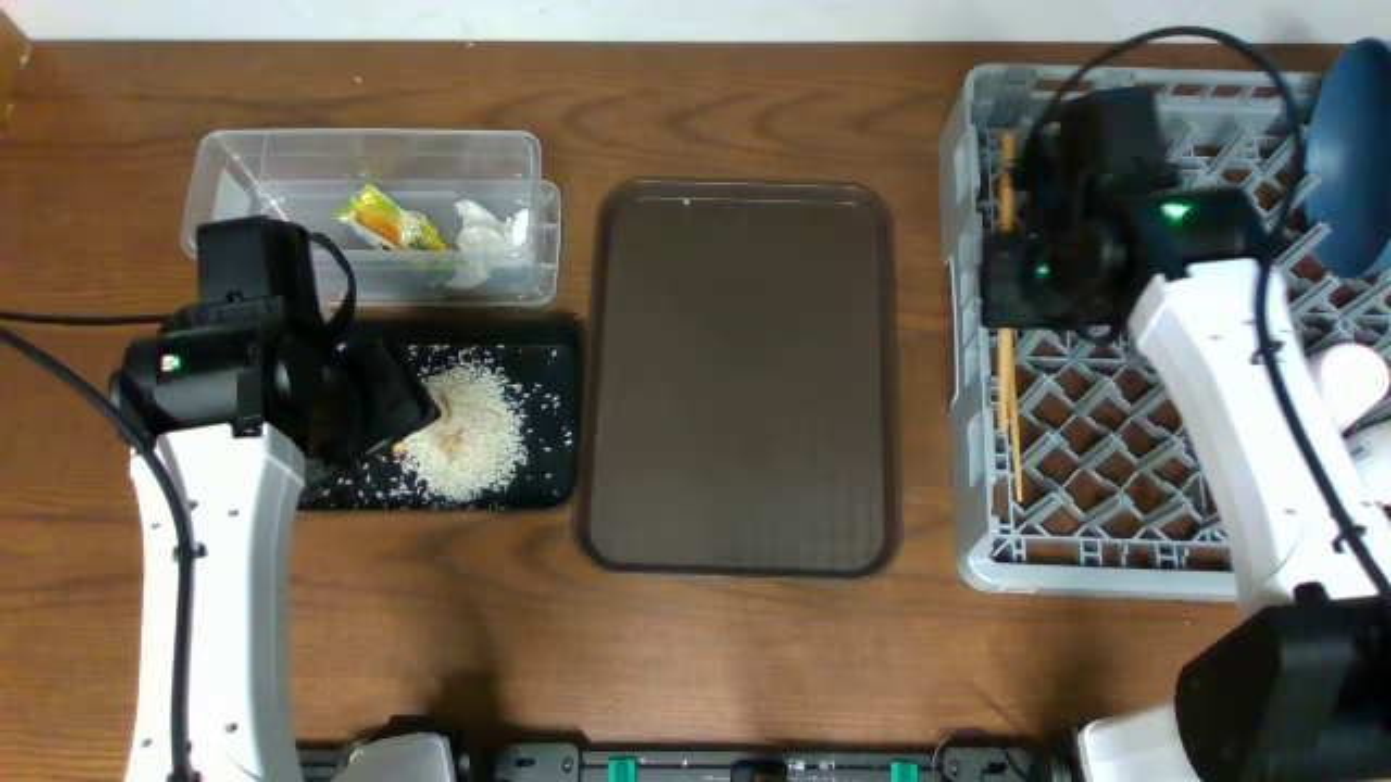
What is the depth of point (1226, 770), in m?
0.456
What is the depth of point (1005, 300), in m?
0.697
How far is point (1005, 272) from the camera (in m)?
0.698
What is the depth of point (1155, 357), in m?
0.522
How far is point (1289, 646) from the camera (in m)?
0.402
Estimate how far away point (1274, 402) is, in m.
0.462
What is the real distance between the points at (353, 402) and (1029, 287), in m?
0.451
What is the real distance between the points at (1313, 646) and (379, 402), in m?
0.527
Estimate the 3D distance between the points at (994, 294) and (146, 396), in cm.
52.6
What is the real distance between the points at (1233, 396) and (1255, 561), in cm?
7.7
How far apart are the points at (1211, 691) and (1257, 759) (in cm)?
3.6
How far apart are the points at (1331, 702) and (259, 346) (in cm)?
50.0
